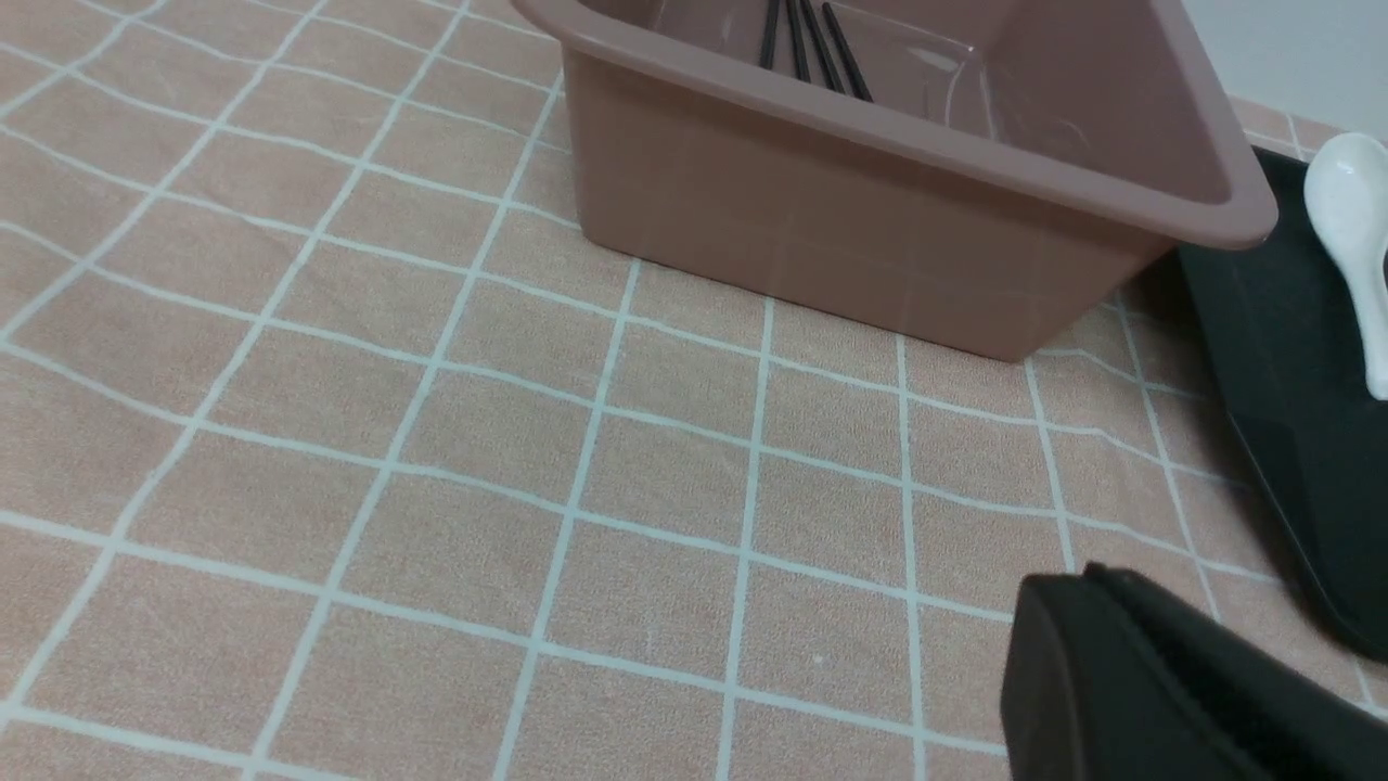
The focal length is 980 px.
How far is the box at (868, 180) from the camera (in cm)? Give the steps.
Physical size ≈ 20.2 cm
Edges: (575, 180), (1264, 180)
Apparent size = 1264 − 575 = 689 px
Distance from the camera = focal length × physical size / apparent size = 980 × 20.2 / 689 = 28.7 cm
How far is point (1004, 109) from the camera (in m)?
0.451
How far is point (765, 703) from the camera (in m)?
0.228
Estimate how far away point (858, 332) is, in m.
0.329
